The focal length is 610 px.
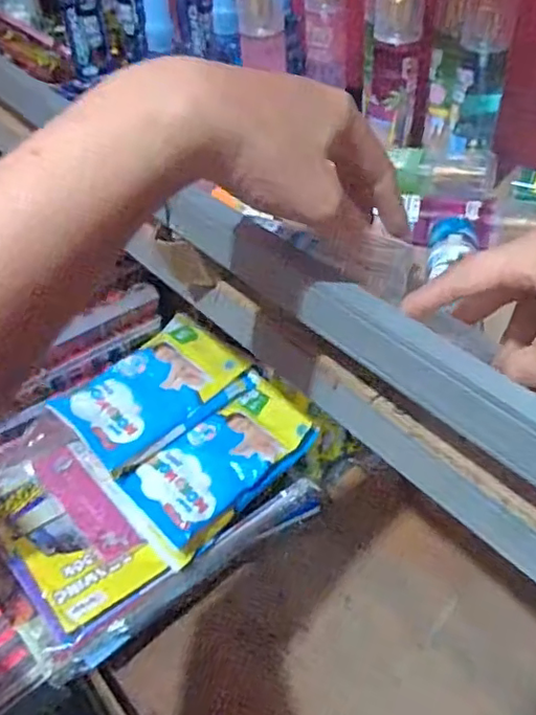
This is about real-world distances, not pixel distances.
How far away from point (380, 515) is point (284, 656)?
21.6 centimetres

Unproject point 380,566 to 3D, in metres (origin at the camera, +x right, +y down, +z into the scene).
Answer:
(0.139, 0.259, 0.735)

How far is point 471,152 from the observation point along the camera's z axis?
46.1 cm

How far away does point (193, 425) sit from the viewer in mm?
729

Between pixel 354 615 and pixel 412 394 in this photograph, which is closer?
pixel 412 394

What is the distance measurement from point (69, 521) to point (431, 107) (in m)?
0.570

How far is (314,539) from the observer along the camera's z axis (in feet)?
2.517

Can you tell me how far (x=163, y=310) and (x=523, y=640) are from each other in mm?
590

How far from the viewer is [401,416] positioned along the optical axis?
13.40 inches

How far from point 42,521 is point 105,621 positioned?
0.142 m

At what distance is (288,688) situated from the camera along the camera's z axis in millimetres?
644

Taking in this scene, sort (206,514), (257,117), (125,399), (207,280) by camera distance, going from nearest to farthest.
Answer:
(257,117) → (207,280) → (206,514) → (125,399)

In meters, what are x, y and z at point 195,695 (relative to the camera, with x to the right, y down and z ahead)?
(-0.077, 0.362, 0.640)

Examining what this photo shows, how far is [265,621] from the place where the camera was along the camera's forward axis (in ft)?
2.299

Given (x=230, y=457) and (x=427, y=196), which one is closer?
(x=427, y=196)

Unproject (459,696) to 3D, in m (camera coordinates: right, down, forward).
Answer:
(0.204, 0.363, 0.626)

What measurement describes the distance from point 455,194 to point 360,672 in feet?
1.672

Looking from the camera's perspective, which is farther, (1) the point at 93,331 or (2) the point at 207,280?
(1) the point at 93,331

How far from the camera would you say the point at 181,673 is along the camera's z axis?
2.159 feet

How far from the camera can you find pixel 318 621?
0.697 meters

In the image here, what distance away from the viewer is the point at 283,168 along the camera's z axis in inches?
9.67

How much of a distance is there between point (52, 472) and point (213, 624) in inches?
10.30

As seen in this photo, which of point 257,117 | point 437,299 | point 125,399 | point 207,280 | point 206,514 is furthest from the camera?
point 125,399
